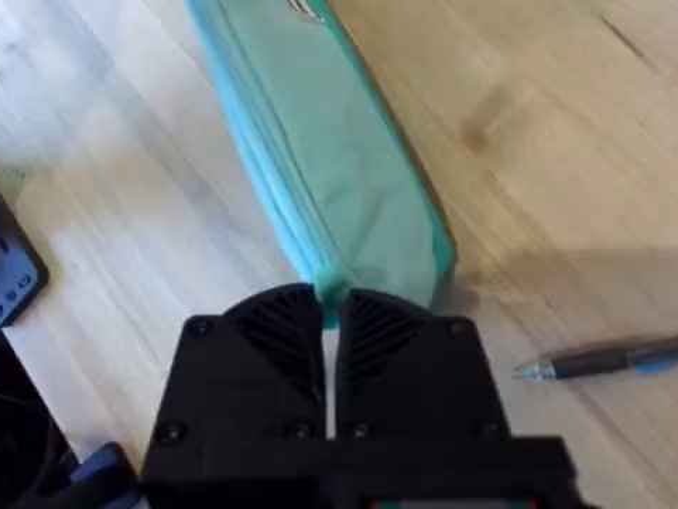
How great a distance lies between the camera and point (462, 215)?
0.292 meters

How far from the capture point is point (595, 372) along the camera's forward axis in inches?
10.45

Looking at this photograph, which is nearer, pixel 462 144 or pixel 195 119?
pixel 462 144

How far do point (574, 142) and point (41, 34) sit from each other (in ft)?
1.284

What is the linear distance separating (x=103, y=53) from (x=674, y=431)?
0.428 m

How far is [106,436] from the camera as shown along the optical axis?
381 millimetres

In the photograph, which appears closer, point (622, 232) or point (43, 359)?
point (622, 232)

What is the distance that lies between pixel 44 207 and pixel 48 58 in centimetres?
11.5

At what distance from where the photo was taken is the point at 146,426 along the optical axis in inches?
14.50

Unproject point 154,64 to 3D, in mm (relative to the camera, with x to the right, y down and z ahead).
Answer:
(-130, -134, 359)

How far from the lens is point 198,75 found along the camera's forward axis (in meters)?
0.347

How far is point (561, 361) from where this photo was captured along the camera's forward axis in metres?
0.271

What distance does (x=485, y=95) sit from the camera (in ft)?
0.939

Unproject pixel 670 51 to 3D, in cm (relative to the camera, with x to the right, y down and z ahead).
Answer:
(16.3, -10.0, 25.7)

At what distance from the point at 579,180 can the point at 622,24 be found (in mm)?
80

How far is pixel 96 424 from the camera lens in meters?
0.384

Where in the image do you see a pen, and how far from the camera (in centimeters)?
[658,357], 25.6 centimeters

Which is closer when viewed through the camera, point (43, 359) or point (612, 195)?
point (612, 195)
